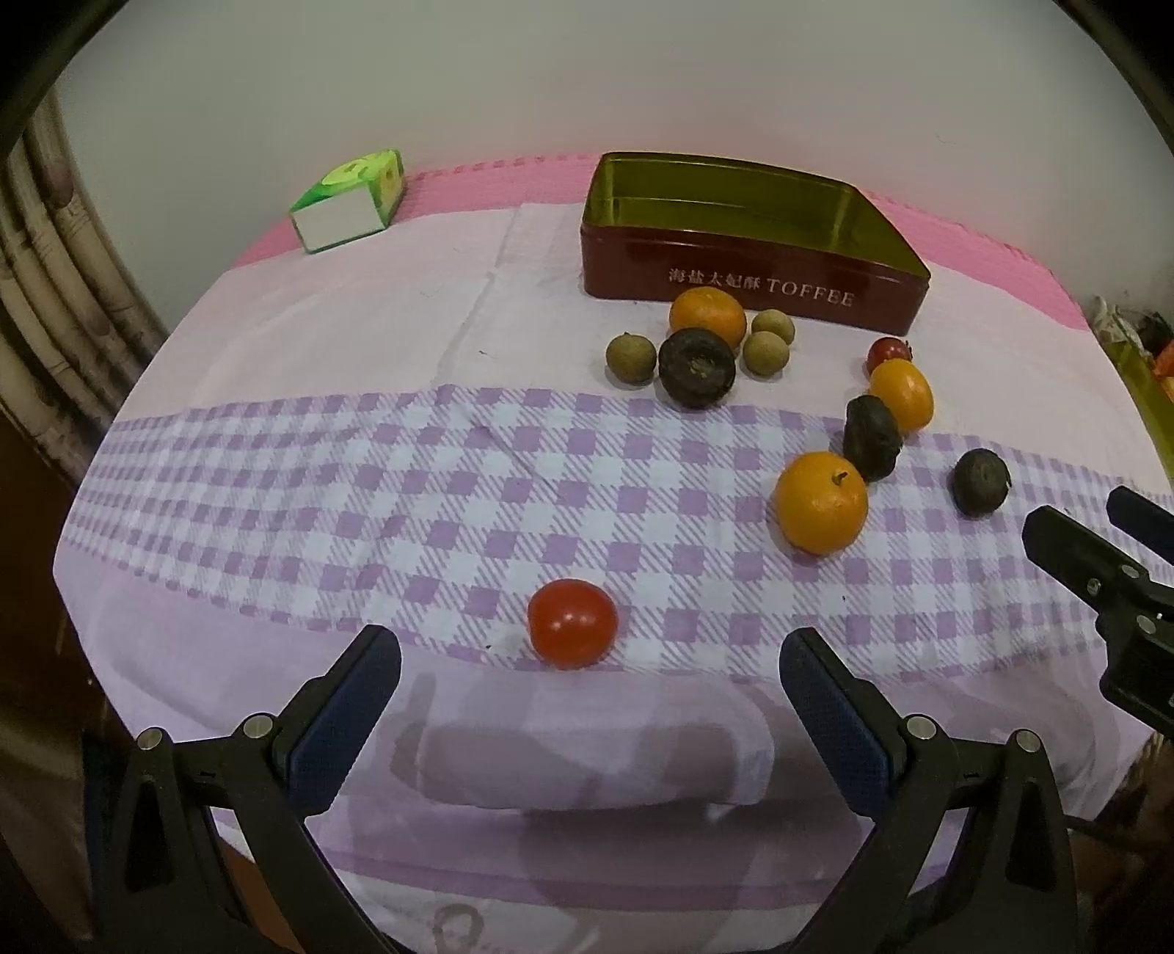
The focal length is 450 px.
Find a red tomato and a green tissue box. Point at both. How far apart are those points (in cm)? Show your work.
Red tomato: at (572, 621), depth ~ 14.4 cm
Green tissue box: at (356, 197), depth ~ 32.6 cm
Difference across the image ~ 39.9 cm
Depth difference = 32.6 - 14.4 = 18.2 cm
Distance = sqrt(difference across the image**2 + depth difference**2) = sqrt(39.9**2 + 18.2**2) = 43.9 cm
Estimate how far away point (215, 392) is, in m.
0.261
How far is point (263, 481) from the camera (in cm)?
21.4
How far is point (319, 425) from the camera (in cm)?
23.0
